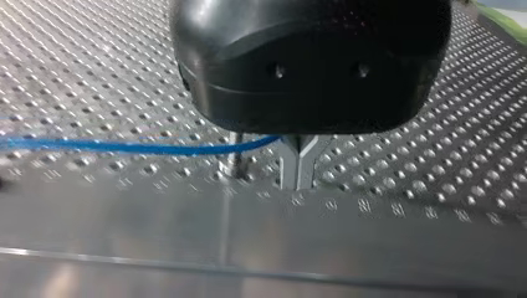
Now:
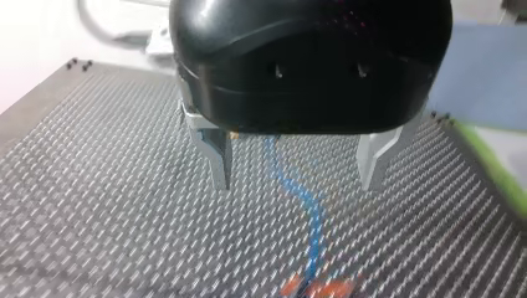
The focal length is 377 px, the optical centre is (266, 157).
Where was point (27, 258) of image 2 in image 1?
out of view
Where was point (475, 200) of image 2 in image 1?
[489, 45]
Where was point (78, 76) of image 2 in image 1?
out of view
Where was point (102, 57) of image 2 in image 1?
out of view
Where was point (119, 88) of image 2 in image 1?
out of view
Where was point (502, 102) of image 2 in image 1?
out of view
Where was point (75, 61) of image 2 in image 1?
out of view
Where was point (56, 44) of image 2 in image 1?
out of view
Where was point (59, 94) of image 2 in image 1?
out of view
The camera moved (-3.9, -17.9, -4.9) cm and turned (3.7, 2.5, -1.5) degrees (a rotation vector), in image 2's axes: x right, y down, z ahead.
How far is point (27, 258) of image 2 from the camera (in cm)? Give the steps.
Match in image 1: out of view, so can't triangulate
Depth by eye ≈ 37.4 cm
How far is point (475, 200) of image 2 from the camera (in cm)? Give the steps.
Match in image 1: (489, 45)
Lens distortion: small
Corrected for the turn = (489, 45) rotated by (-3.7, -2.5, 1.5) degrees = (466, 79)
Parallax in y = 79 - 200 = -121 px
Pixels from centre = 79 - 157 = -78 px
Depth = (focal length * move down - pixels from centre * move ahead) / parallax = (377 * (-17.9) - (-78) * (-4.9)) / (-121) = (-6748.3 - 382.2) / (-121) = -7130.5 / (-121) = 58.9 cm
